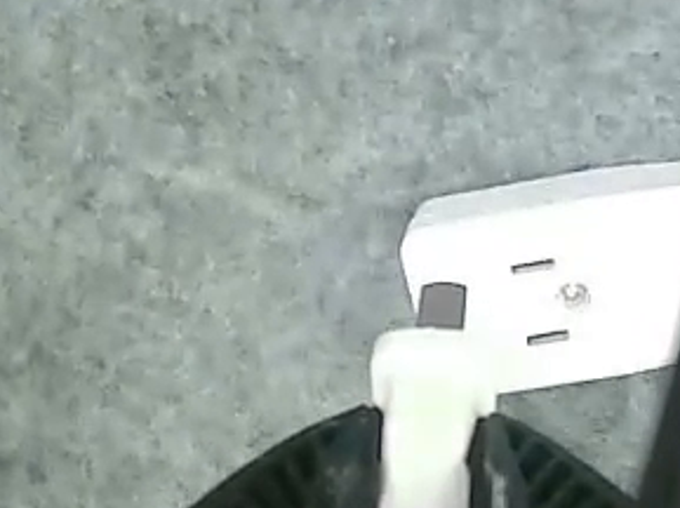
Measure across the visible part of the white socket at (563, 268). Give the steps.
Actual size ≈ 3.3 cm
Edges: (550, 178), (581, 380)
Size in pixels = √((581 − 550)² + (380 − 178)²) = 204 px
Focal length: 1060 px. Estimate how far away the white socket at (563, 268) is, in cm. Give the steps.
Depth = focal length × actual size / size in pixels = 1060 × 3.3 / 204 = 17.1 cm
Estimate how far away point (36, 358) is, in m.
0.203
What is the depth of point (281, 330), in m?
0.194
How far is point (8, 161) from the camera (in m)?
0.187
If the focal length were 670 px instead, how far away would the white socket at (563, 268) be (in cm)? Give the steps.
Depth = focal length × actual size / size in pixels = 670 × 3.3 / 204 = 10.8 cm
